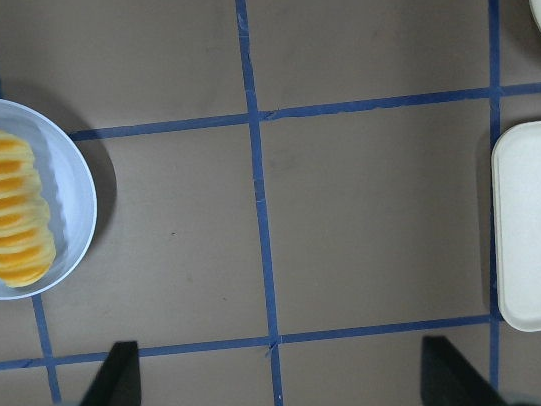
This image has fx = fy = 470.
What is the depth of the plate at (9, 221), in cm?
47.0
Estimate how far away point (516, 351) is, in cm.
50.6
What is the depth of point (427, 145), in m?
0.463
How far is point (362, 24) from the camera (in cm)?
44.2
